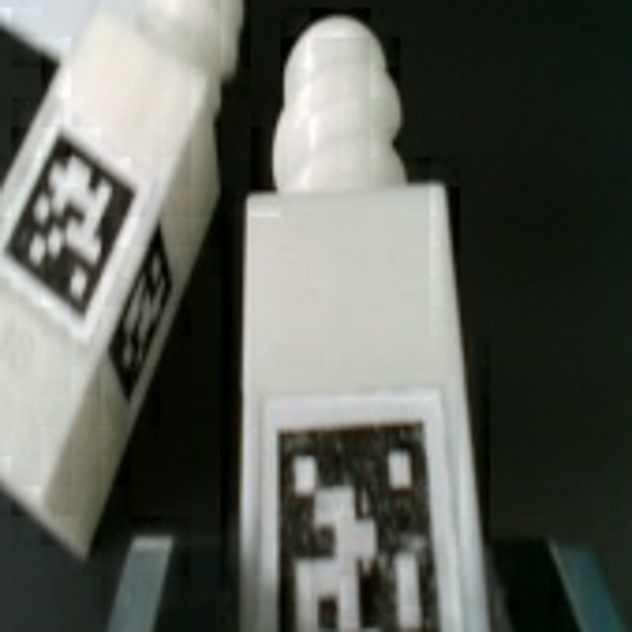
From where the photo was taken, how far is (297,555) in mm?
71

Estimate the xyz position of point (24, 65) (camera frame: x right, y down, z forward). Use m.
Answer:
(-0.082, -0.040, 0.165)

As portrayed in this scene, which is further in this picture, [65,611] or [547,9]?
[547,9]

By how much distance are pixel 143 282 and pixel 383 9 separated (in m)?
0.092

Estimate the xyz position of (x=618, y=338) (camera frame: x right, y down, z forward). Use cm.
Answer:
(8.0, 0.3, 15.6)

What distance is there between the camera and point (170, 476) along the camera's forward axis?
0.459 feet

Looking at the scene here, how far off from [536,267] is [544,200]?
0.013 metres

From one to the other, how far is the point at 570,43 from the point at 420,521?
5.51 inches

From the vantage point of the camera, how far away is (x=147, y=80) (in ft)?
0.429

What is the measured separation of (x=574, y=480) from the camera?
146mm

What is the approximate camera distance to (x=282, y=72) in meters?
0.170

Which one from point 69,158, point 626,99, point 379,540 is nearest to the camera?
point 379,540

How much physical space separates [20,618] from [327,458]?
91mm

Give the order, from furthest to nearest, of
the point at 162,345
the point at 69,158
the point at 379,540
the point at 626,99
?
the point at 626,99 > the point at 162,345 > the point at 69,158 > the point at 379,540

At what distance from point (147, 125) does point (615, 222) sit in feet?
0.413

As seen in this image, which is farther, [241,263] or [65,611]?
[241,263]

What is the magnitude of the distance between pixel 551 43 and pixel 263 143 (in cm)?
9.0

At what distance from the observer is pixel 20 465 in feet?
0.360

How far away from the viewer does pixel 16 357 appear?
0.375 ft

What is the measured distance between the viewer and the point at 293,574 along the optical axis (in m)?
0.071

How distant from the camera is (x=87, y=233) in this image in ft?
0.398

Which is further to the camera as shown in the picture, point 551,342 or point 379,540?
point 551,342

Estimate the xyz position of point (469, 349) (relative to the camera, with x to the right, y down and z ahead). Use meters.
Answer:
(0.040, 0.005, 0.153)
